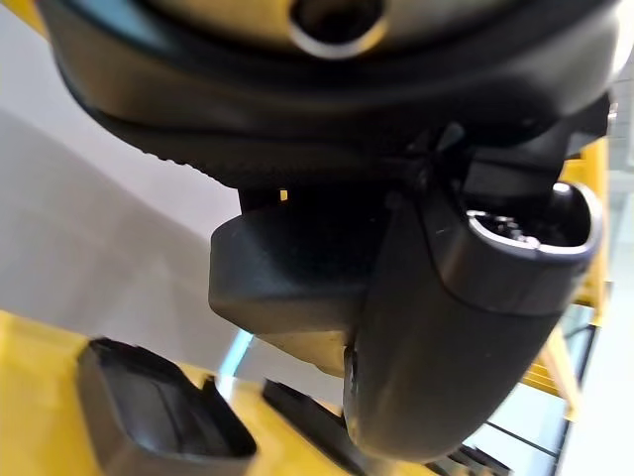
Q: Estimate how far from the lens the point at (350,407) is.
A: 8.9 centimetres.
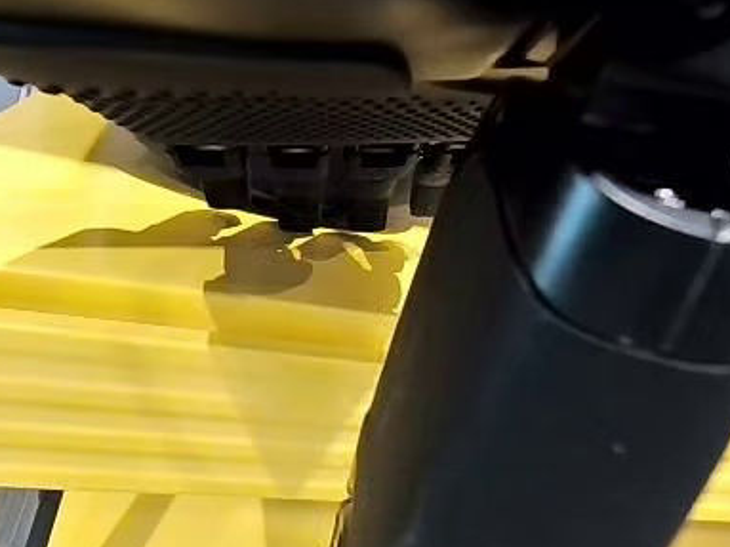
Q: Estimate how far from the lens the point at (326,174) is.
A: 11.3 centimetres.
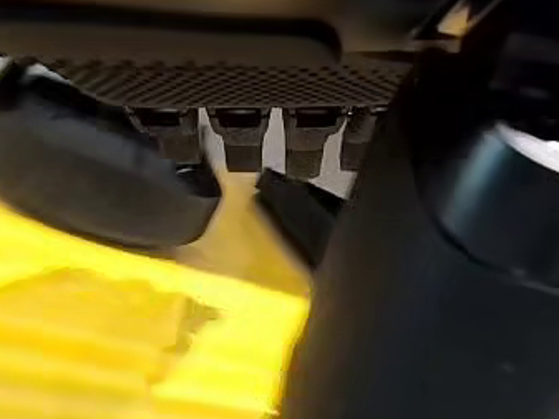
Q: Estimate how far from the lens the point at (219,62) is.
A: 6.8 centimetres.
